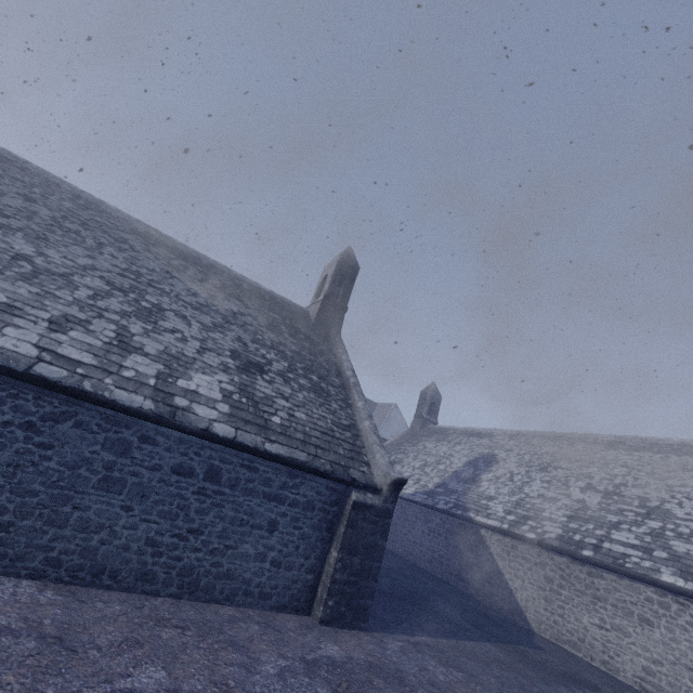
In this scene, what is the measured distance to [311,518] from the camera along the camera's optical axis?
7.73 metres

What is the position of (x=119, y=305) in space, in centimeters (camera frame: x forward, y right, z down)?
(827, -541, -97)

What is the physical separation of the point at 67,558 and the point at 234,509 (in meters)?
2.65

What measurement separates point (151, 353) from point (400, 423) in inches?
1336

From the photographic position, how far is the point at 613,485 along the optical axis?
14.8 meters

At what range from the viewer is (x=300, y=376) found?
1059 centimetres

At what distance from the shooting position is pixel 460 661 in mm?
7648

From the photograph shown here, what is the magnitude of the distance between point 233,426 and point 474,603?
41.2 ft

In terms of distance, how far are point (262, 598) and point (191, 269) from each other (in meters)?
10.1

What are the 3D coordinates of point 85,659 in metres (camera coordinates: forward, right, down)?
(4.14, -3.12, 3.74)

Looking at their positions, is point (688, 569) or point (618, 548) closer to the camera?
point (688, 569)

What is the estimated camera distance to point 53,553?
5.56 m

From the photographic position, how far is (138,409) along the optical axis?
20.6ft

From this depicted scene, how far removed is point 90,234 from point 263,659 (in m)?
11.3

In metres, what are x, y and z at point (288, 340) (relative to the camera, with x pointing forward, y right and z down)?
(12.05, -2.02, -0.21)

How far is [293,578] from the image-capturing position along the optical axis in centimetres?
734

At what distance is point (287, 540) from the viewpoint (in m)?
7.39

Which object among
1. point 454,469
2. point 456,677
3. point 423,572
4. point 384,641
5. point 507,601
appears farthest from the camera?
point 454,469

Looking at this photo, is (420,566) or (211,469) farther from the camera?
(420,566)

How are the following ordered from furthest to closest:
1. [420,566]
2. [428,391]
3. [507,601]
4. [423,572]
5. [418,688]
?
1. [428,391]
2. [420,566]
3. [423,572]
4. [507,601]
5. [418,688]

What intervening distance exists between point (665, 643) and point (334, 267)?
645 inches

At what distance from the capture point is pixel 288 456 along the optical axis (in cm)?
753

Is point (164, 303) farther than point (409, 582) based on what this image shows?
No
